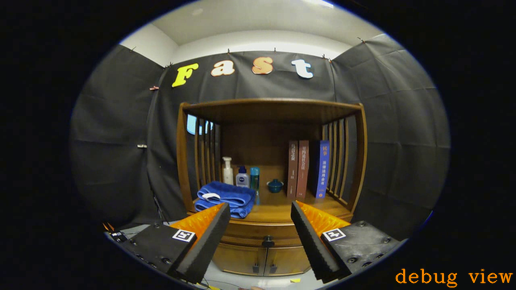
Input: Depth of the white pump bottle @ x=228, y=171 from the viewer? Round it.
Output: The depth is 55cm.
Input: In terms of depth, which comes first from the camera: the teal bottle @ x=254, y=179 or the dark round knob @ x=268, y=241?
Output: The dark round knob is the nearer one.
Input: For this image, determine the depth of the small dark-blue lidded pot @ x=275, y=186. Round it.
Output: 55cm from the camera.
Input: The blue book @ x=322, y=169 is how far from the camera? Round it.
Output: The blue book @ x=322, y=169 sits about 47cm away.
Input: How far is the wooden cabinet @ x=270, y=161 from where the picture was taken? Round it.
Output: It's 67cm away.
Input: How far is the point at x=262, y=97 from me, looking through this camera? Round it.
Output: Somewhere near 100cm.
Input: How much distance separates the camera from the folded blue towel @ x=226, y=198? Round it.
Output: Approximately 38cm.
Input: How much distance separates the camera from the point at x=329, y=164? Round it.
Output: Around 53cm.
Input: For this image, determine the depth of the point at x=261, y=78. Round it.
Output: 101cm, roughly.
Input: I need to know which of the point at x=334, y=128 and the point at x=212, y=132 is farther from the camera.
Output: The point at x=212, y=132, I'd say.
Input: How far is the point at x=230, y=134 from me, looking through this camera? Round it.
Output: Roughly 68cm.
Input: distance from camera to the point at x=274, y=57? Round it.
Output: It's about 102cm away.
